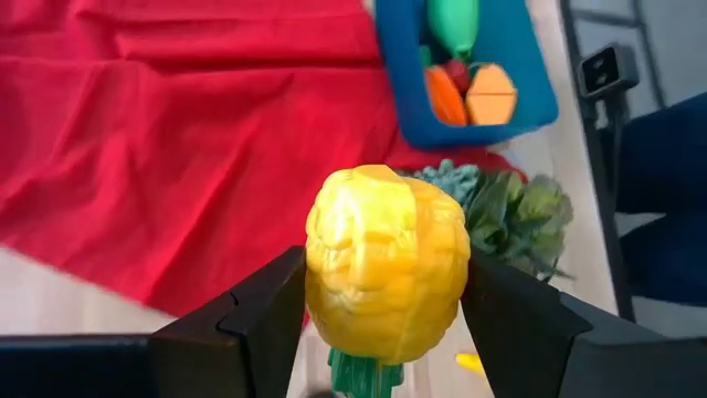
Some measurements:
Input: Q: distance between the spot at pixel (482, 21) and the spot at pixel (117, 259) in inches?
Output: approximately 15.7 inches
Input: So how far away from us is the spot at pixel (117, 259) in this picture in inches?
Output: approximately 9.9 inches
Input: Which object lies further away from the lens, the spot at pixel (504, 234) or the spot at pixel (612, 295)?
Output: the spot at pixel (612, 295)
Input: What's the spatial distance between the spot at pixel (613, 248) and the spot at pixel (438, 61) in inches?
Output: approximately 10.7 inches
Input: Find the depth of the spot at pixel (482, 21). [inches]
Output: approximately 14.7 inches
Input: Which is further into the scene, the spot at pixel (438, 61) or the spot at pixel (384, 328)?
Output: the spot at pixel (438, 61)
